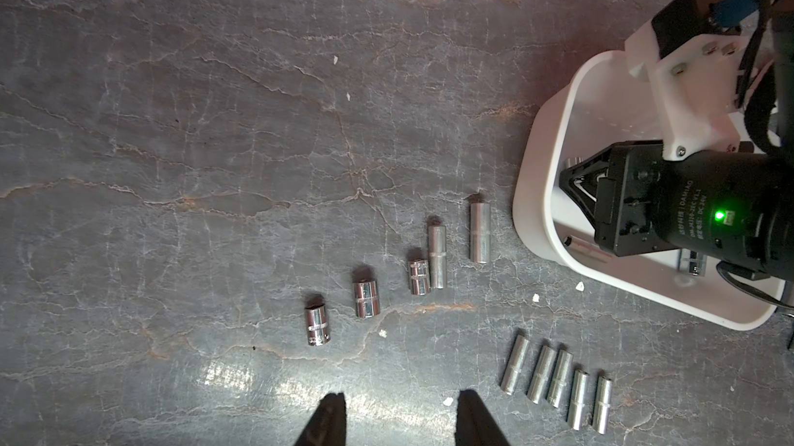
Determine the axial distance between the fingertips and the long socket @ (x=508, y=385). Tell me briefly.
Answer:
Around 12.9 centimeters forward.
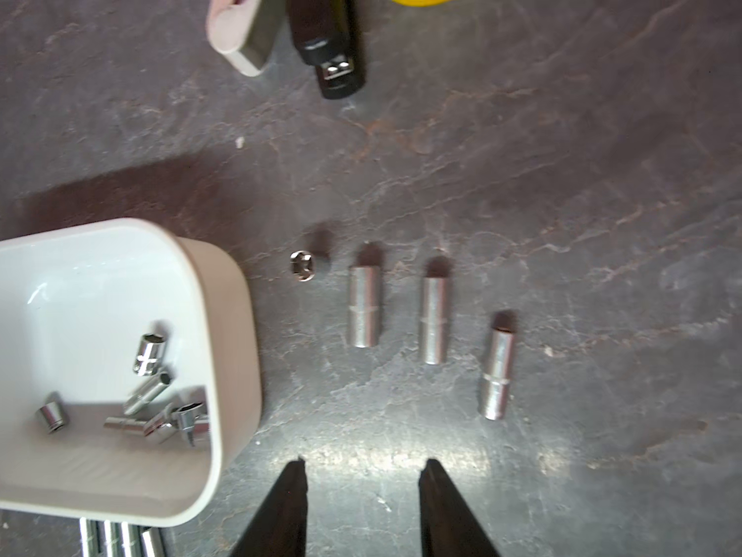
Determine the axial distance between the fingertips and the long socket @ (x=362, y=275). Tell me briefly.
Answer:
Around 11.9 centimeters forward.
